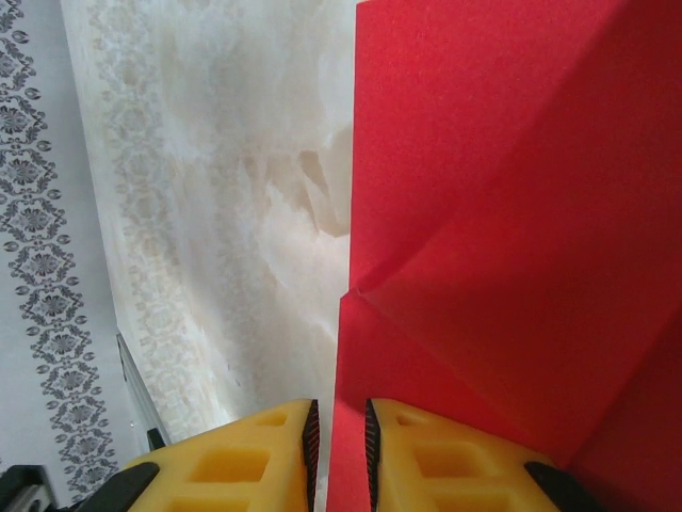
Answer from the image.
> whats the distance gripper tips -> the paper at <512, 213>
Close to 5.8 cm.
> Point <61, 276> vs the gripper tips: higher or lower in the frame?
Point <61, 276> is higher in the frame.
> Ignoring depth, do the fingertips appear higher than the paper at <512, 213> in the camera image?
No.
